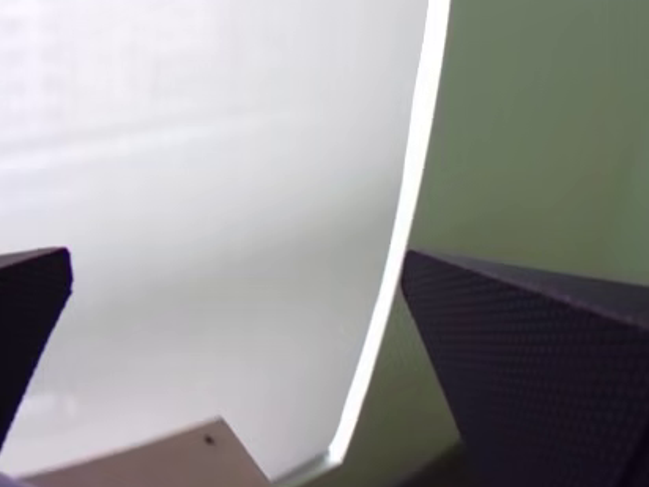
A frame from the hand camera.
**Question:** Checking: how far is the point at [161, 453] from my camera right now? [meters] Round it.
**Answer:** 0.39

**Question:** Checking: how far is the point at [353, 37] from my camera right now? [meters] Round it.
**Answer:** 0.44

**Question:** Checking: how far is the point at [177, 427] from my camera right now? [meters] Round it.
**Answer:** 0.54

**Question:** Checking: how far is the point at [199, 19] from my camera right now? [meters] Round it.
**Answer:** 0.34

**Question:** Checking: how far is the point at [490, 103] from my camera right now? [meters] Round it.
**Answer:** 0.62

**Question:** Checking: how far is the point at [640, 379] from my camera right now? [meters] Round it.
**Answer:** 0.05

